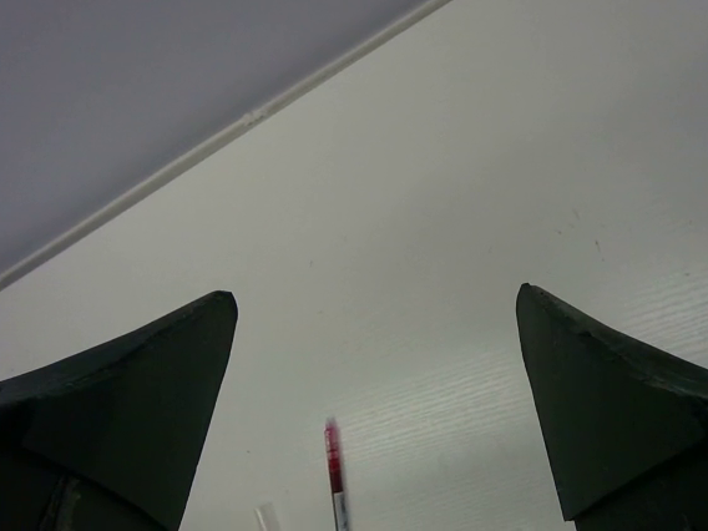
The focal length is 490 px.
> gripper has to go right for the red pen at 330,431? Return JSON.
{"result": false}
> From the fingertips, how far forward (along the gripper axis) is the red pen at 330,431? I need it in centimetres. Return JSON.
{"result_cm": 6.4}
